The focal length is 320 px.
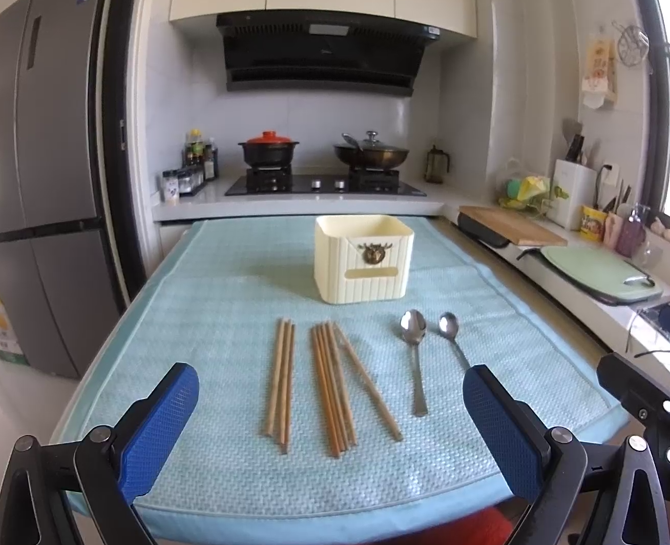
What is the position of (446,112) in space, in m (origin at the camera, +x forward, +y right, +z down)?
(1.395, 0.569, -0.813)

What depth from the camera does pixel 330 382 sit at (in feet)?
1.260

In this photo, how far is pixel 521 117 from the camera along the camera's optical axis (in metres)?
1.059

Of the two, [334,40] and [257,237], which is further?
[334,40]

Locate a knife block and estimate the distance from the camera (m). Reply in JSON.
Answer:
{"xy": [573, 190], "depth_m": 0.883}

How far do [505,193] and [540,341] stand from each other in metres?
0.850

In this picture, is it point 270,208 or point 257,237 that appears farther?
point 270,208

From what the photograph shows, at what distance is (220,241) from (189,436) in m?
0.618

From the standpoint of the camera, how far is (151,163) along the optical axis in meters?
0.918

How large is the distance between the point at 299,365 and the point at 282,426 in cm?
11.4

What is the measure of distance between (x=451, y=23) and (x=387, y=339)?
4.296 ft

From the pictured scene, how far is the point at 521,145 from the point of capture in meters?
1.111

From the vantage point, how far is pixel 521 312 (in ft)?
1.813

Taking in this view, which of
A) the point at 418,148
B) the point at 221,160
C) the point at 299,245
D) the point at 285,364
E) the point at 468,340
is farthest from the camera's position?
the point at 418,148

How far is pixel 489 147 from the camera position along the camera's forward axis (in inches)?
43.48

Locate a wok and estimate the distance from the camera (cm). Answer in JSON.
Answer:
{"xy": [371, 152], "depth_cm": 115.3}

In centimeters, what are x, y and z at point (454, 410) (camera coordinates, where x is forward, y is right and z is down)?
(34.6, 14.8, 17.0)

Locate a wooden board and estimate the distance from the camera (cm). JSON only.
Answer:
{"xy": [511, 227], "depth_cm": 79.3}

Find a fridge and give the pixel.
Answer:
(39, 183)

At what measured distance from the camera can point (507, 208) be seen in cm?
110.3

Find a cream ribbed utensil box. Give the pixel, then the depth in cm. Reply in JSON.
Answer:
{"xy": [363, 258], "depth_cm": 53.1}

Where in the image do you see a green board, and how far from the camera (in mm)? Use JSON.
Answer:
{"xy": [598, 275], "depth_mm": 542}

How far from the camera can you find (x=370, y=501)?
0.798 feet
